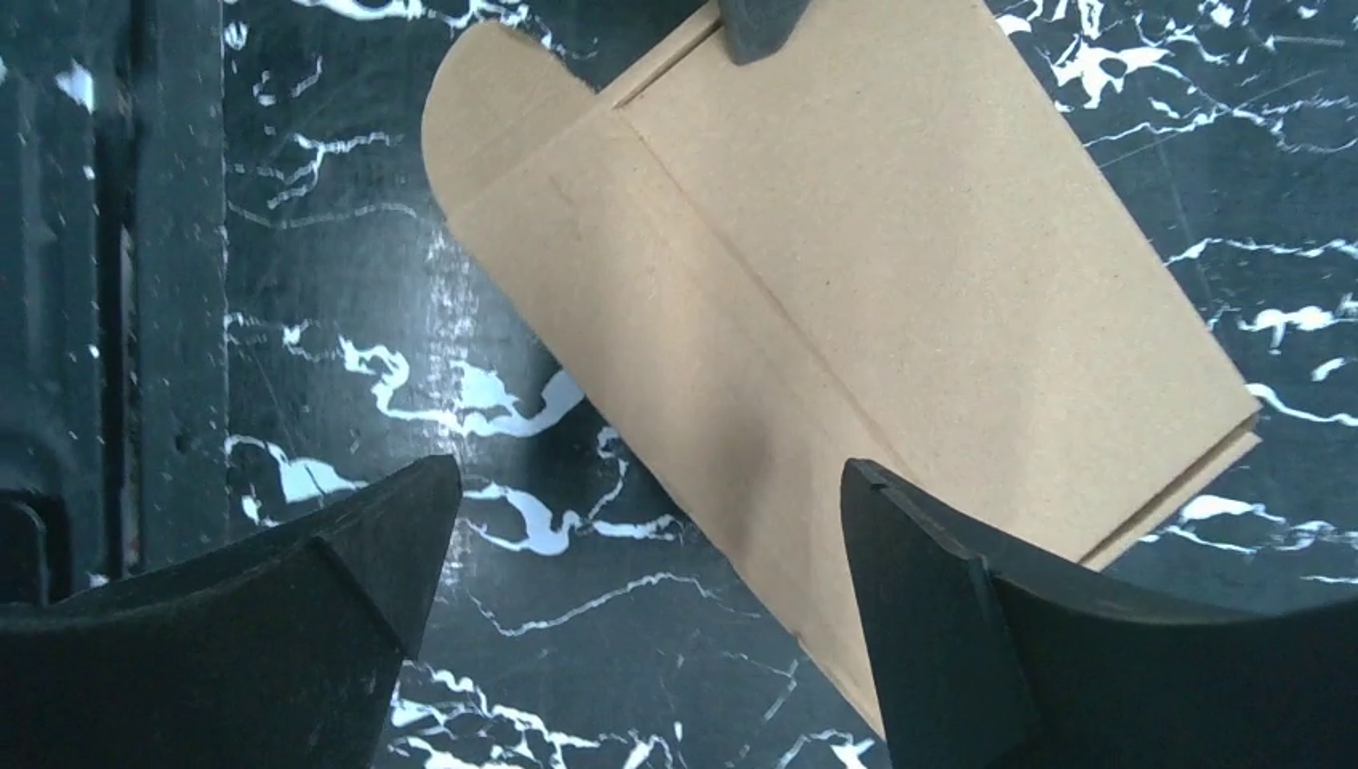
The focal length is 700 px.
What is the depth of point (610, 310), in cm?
16.8
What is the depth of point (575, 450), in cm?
22.7
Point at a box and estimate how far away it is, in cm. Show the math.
Pixel: (807, 244)
Opposite edges: (621, 434), (1041, 90)
Span in pixels = √((1041 - 621)² + (434 - 90)²) = 543 px
Actual span ≈ 13.9 cm
Distance = focal length × actual span / span in pixels = 700 × 13.9 / 543 = 17.9 cm
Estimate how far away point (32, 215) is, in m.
0.21
